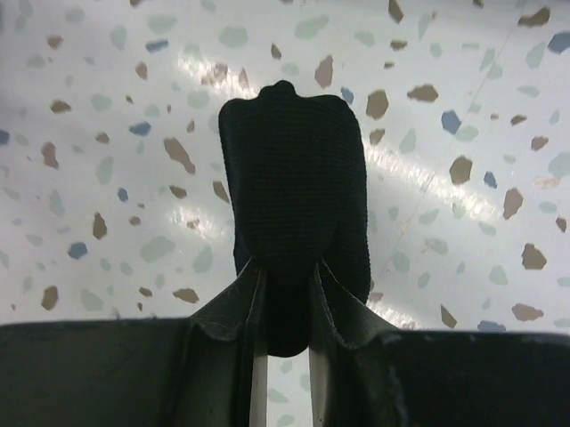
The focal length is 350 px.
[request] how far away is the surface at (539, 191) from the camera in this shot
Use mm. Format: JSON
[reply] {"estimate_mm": 230}
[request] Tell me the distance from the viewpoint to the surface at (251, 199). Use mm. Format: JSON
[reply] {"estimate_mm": 115}
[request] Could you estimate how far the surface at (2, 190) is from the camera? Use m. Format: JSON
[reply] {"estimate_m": 0.260}
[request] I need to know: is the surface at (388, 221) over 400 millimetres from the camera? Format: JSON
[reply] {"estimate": false}
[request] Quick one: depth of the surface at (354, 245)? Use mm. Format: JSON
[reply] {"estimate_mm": 128}
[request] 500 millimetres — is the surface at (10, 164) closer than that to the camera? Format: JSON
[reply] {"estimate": true}
